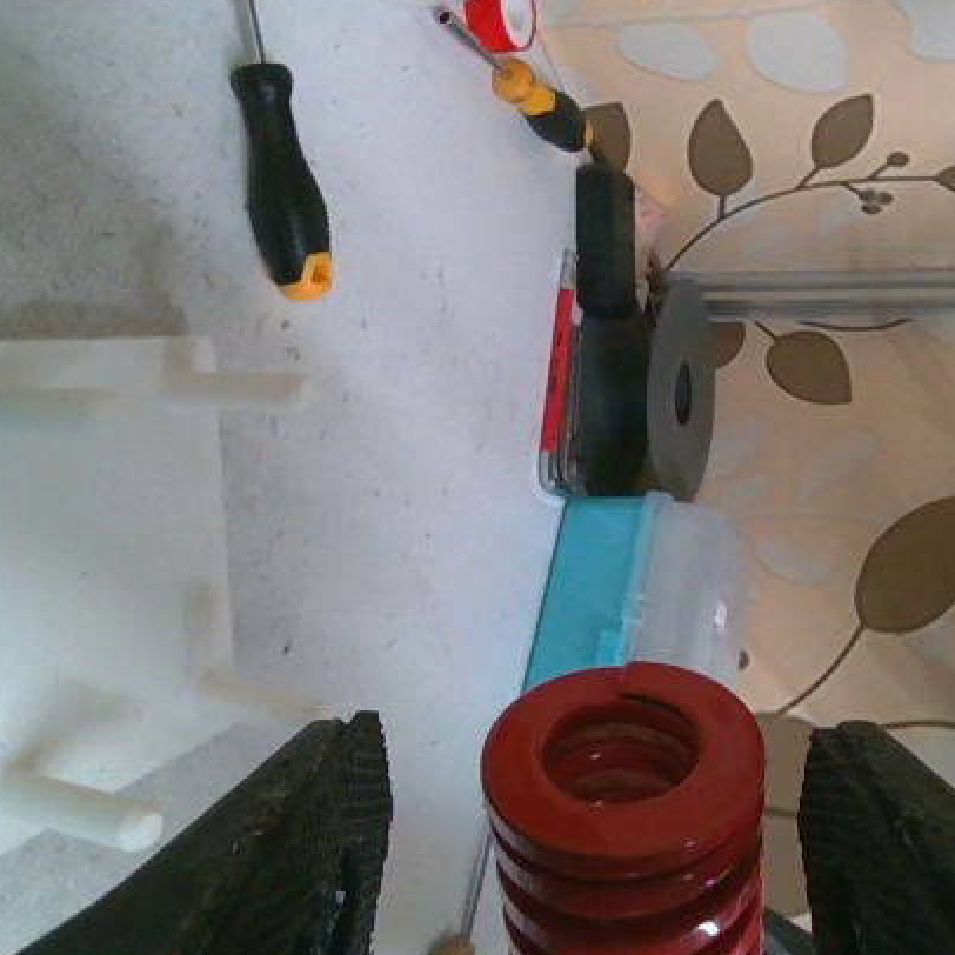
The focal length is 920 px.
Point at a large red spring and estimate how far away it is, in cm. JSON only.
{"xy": [619, 770], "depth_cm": 11.3}
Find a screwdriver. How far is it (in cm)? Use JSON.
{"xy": [285, 203], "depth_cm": 38.7}
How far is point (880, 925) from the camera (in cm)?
8.1
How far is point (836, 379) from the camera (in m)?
0.876
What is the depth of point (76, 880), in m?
0.329
